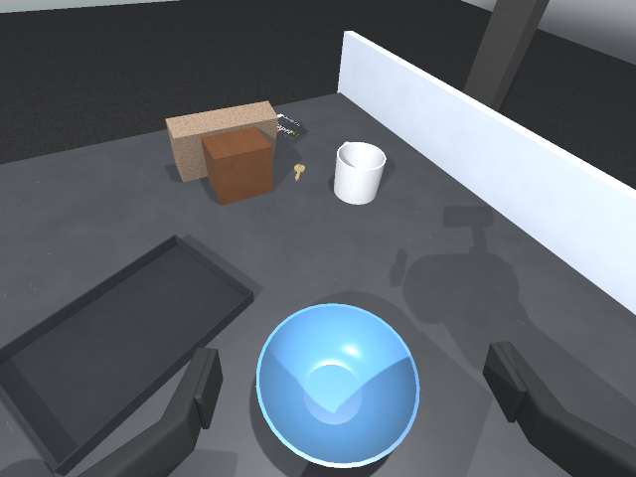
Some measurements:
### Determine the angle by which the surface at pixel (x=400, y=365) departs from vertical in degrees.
22

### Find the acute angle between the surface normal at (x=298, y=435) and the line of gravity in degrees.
50

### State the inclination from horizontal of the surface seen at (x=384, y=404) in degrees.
44

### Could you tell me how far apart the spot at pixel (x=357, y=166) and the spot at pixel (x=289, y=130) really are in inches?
7

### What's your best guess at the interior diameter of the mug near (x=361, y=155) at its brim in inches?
3

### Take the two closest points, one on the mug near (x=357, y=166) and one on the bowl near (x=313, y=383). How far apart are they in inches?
9

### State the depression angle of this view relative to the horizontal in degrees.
47

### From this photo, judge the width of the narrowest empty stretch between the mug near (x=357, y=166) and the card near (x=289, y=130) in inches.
5

